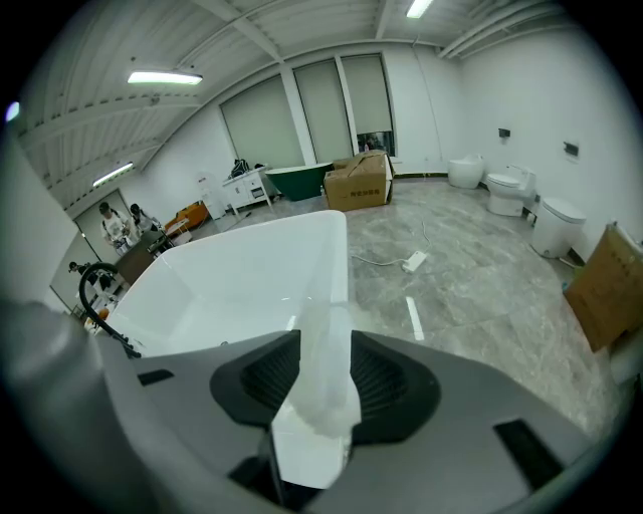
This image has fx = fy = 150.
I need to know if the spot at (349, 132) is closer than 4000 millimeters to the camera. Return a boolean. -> true
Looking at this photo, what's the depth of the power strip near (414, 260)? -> The power strip near (414, 260) sits about 104 centimeters away.
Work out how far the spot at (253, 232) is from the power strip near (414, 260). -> Just about 108 centimeters.
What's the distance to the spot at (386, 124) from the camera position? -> That's 224 centimeters.
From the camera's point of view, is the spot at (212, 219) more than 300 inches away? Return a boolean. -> false
